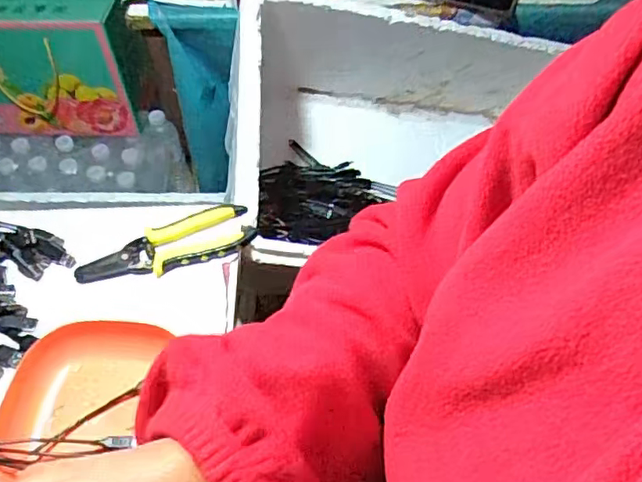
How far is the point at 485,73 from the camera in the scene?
821 mm

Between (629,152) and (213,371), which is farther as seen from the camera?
(213,371)

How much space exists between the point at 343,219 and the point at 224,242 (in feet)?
0.71

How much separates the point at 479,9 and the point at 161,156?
2.106ft

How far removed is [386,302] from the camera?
351 millimetres

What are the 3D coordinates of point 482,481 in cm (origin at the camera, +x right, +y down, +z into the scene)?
(7.2, 10.8, 25.4)

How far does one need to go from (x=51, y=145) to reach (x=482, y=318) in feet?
3.27

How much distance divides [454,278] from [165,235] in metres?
0.35

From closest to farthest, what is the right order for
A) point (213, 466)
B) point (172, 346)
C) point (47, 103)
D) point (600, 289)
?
point (600, 289)
point (213, 466)
point (172, 346)
point (47, 103)

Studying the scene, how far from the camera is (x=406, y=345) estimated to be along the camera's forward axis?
34.5 centimetres

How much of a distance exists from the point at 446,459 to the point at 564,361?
0.276ft

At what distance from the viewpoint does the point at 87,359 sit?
468mm

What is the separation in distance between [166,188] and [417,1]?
0.55 m

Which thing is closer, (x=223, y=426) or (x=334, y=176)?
(x=223, y=426)

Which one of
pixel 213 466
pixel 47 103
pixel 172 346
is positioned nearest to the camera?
pixel 213 466

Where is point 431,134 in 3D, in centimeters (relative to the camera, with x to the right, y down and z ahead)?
(18.0, -17.5, 92.8)

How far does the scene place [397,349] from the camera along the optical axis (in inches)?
13.52

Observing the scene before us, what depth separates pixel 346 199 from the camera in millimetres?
748

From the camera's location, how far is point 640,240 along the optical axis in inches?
8.23

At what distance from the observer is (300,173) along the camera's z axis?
80.9cm

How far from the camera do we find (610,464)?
18.9cm

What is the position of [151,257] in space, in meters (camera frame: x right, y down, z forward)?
(-0.162, 0.015, 0.540)

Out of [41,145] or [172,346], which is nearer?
[172,346]
